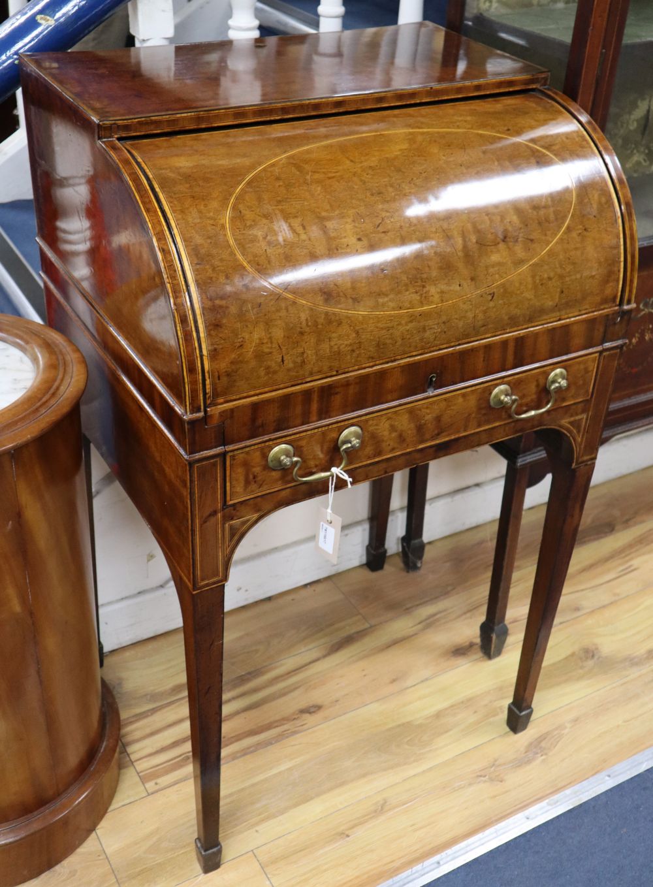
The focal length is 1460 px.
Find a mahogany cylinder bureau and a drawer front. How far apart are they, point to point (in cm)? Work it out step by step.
Mahogany cylinder bureau: at (326, 290), depth ≈ 184.8 cm
Drawer front: at (411, 428), depth ≈ 203.1 cm
Difference across the image ≈ 20.9 cm
Depth difference = 203.1 - 184.8 = 18.3 cm
Total distance = sqrt(difference across the image^2 + depth difference^2) = sqrt(20.9^2 + 18.3^2) = 27.8 cm
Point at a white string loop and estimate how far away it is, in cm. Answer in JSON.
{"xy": [333, 487], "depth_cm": 200.4}
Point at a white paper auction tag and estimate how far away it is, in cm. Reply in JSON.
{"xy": [328, 534], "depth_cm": 203.8}
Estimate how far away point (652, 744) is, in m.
2.548
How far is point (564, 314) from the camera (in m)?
2.054
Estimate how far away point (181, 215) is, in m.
1.789
